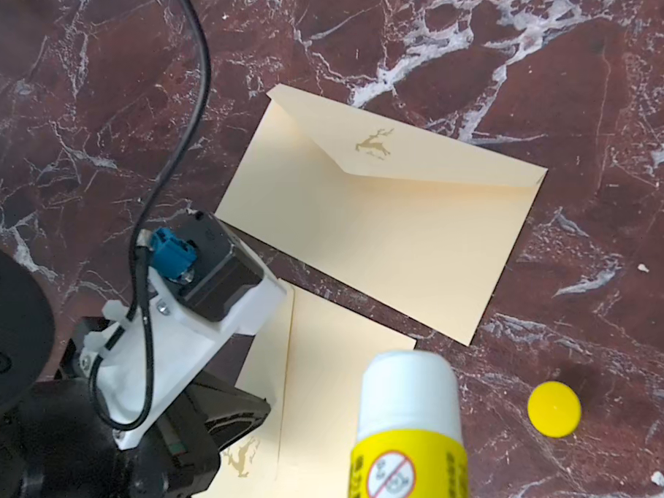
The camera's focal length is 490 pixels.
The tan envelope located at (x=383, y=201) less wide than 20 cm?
Yes.
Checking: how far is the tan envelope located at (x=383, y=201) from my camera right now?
33.1 cm.
